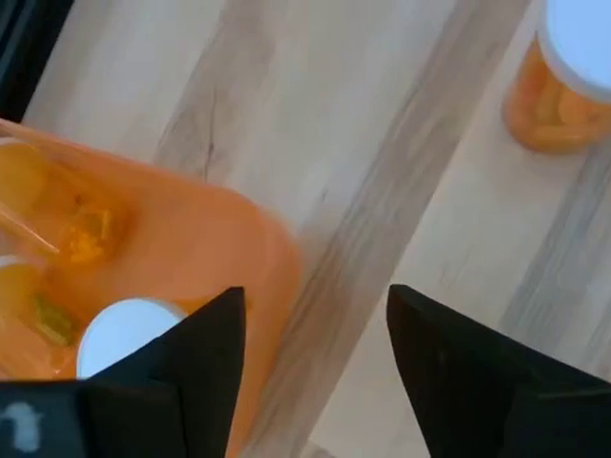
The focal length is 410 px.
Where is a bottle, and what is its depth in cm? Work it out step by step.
Location: (21, 192)
Edges: (20, 239), (59, 163)
Apparent size = √((59 − 20)² + (239 − 163)²) = 85 px
Real size ≈ 4.0 cm
Depth = focal length × real size ÷ apparent size = 410 × 4.0 ÷ 85 = 19.3 cm
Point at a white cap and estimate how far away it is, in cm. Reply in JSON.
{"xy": [136, 318], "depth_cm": 12.5}
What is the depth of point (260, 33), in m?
0.200
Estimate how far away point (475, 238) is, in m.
0.164
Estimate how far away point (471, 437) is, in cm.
6.9
